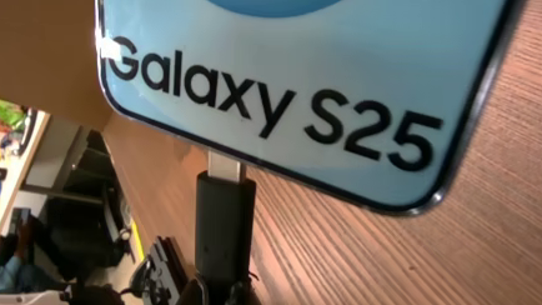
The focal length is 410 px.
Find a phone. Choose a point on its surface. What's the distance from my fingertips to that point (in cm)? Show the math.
Where the fingertips would meet: at (218, 298), depth ≈ 9.5 cm
Phone: at (302, 43), depth ≈ 6.1 cm
Ahead = object depth - fingertip depth = 6.1 - 9.5 = -3.4 cm
Right of the fingertips ≈ 1.3 cm
Down from the fingertips ≈ -5.1 cm
Straight-line distance = √(ahead² + right² + down²) = √((-3.4)² + 1.3² + (-5.1)²) = 6.3 cm
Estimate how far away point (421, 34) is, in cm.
5.2
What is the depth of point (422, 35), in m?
0.053
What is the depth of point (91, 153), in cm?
241.8
